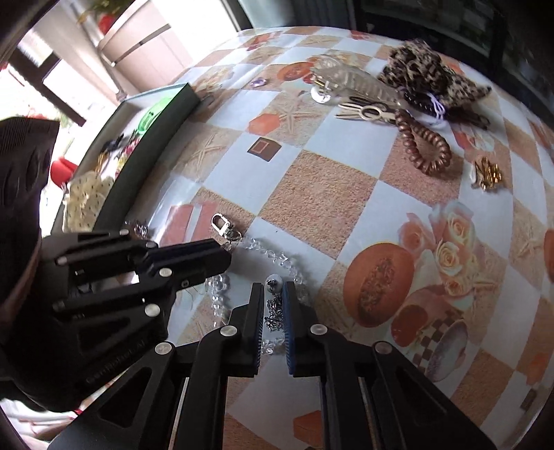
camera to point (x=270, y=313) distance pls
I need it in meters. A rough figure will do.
0.12 meters

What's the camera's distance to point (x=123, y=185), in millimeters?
184 millimeters

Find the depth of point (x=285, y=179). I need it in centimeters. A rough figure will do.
15 centimeters

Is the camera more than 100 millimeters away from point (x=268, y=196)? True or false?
true

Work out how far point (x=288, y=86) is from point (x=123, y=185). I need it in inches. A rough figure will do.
8 inches

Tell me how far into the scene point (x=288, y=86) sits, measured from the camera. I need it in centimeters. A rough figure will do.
19 centimeters

